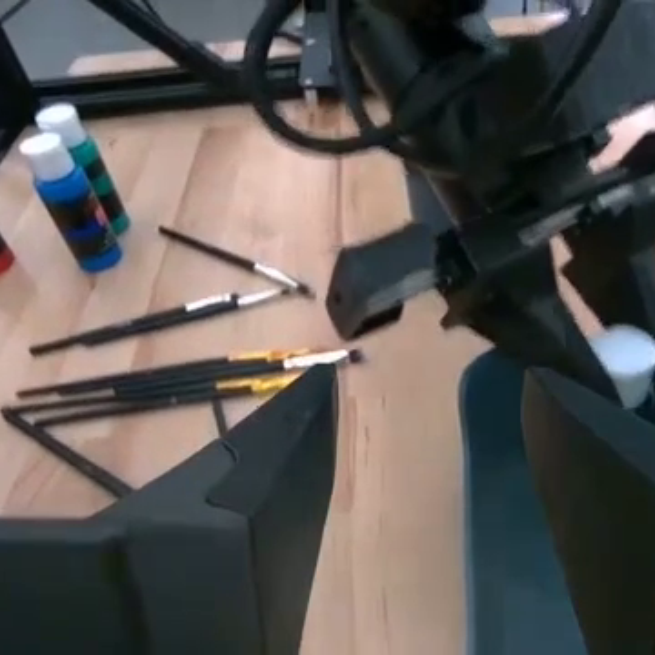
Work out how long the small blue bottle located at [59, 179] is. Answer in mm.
Around 100 mm long.
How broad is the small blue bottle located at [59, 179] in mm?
About 33 mm across.
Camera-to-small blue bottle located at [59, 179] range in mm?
The depth is 394 mm.
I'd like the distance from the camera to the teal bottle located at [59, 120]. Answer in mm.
Depth: 403 mm.
